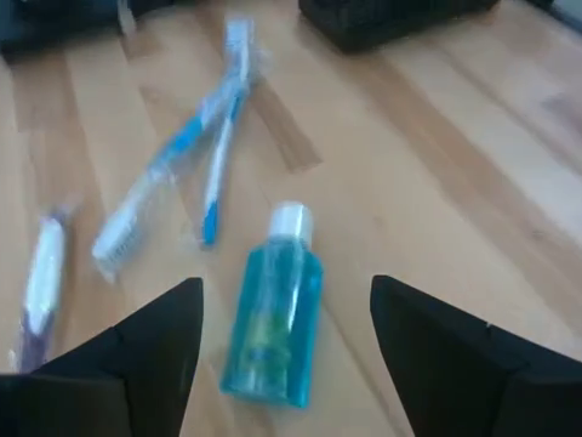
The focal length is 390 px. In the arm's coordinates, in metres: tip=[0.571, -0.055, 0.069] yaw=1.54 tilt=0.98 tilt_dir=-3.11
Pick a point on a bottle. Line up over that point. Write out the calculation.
Bottle: at (275, 308)
Going straight down, the gripper lands at: (295, 356)
Gap right in the picture ≈ -0.008 m
Gap up in the picture ≈ 0.020 m
Picture right, in the arm's axes = (cos(yaw), sin(yaw)) = (cos(1.54), sin(1.54)) = (0.031, 1.000)
Picture up, in the arm's axes = (-sin(yaw), cos(yaw)) = (-1.000, 0.031)
Move = gap right × picture right + gap up × picture up = -0.008 × (0.031, 1.000) + 0.020 × (-1.000, 0.031) = (-0.020, -0.007) m
New position = tip + move = (0.571, -0.055) + (-0.020, -0.007) = (0.551, -0.062) m
Distance to move = √((-0.020)² + (-0.007)²) = 0.021 m
Lined up before moving (within 0.02 m)? 0.021 ≥ 0.02, so no
